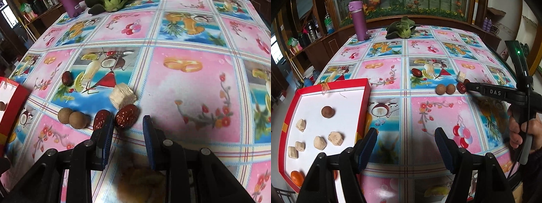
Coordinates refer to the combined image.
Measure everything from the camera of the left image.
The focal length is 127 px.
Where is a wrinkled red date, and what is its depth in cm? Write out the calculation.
Position in the image: (126, 116)
Opposite edges: (118, 128), (135, 105)
Size in pixels = √((135 − 118)² + (128 − 105)²) = 29 px
Actual size ≈ 2.9 cm
Depth = focal length × actual size ÷ size in pixels = 127 × 2.9 ÷ 29 = 12.7 cm
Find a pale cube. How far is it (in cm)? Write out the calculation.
Position in the image: (122, 96)
Opposite edges: (111, 102), (131, 89)
Size in pixels = √((131 − 111)² + (102 − 89)²) = 24 px
Actual size ≈ 2.5 cm
Depth = focal length × actual size ÷ size in pixels = 127 × 2.5 ÷ 24 = 13.2 cm
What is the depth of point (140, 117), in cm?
13.1
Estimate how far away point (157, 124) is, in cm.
12.2
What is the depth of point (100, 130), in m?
0.093
